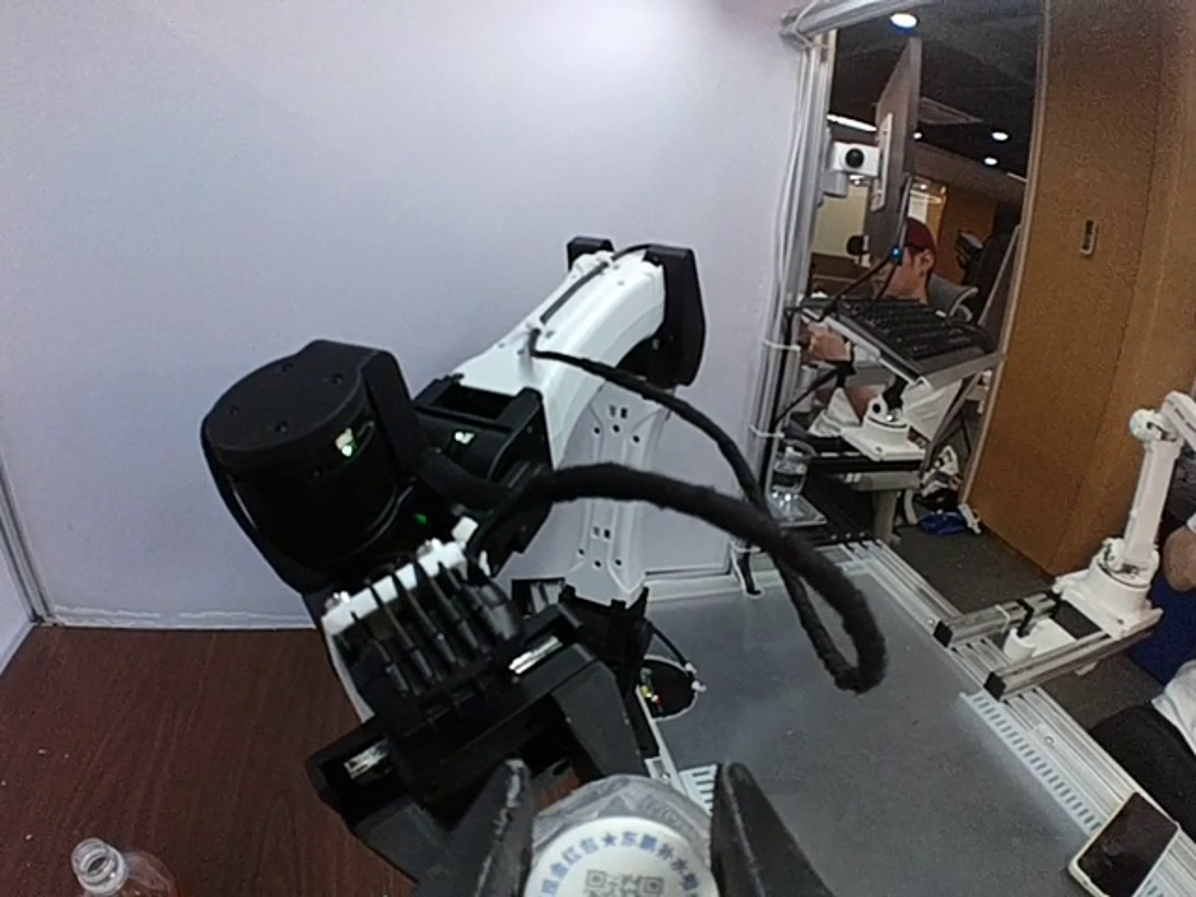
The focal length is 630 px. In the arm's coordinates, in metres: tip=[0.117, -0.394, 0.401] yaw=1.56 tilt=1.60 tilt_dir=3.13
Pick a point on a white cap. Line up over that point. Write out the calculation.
White cap: pixel (591, 858)
Going straight down, the gripper lands at: (622, 794)
Offset right in the picture ≈ -0.004 m
Offset up in the picture ≈ -0.014 m
Picture right, in the arm's axes = (cos(yaw), sin(yaw)) = (cos(1.56), sin(1.56)) = (0.011, 1.000)
Picture up, in the arm's axes = (-sin(yaw), cos(yaw)) = (-1.000, 0.011)
Move = offset right · picture right + offset up · picture up = -0.004 · (0.011, 1.000) + (-0.014) · (-1.000, 0.011) = (0.014, -0.004) m
Target = tip + move = (0.117, -0.394) + (0.014, -0.004) = (0.131, -0.398) m
Length of the move = √(0.014² + (-0.004)²) = 0.015 m
Lined up before moving (within 0.02 m)? 0.015 < 0.02, so yes
